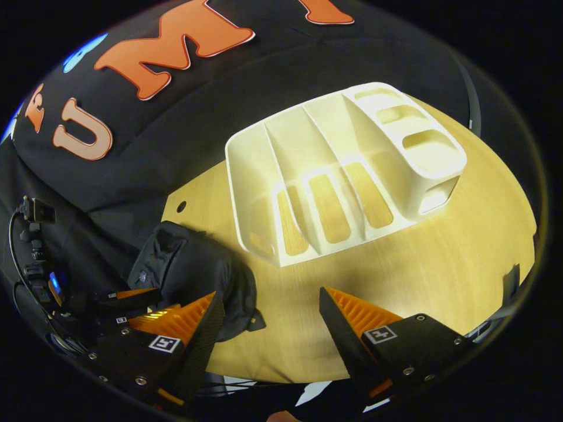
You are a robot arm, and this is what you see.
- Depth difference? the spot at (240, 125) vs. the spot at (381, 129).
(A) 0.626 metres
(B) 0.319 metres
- B
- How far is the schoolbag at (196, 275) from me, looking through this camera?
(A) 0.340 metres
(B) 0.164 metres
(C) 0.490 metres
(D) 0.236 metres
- A
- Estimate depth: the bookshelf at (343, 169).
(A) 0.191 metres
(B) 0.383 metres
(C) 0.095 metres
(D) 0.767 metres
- B
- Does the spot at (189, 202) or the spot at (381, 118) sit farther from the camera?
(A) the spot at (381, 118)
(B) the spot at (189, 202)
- B
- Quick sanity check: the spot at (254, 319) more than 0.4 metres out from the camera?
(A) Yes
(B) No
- B
